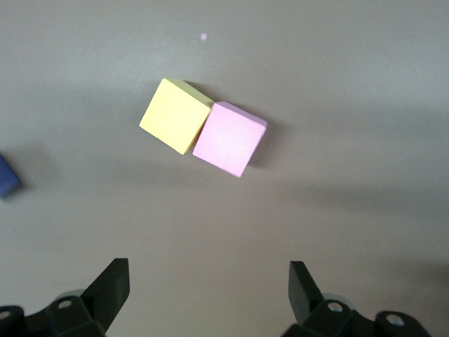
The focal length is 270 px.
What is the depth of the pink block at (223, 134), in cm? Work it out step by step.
True size ≈ 5.9 cm
Edges: (204, 125), (254, 150)
Apparent size = √((254 - 204)² + (150 - 125)²) = 56 px
Depth = focal length × true size / apparent size = 270 × 5.9 / 56 = 28.4 cm
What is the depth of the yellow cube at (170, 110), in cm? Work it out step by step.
True size ≈ 6.0 cm
Edges: (151, 100), (201, 127)
Apparent size = √((201 - 151)² + (127 - 100)²) = 57 px
Depth = focal length × true size / apparent size = 270 × 6.0 / 57 = 28.4 cm
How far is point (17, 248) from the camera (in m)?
0.466
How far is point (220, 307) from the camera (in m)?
0.426
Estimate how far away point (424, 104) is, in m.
0.302
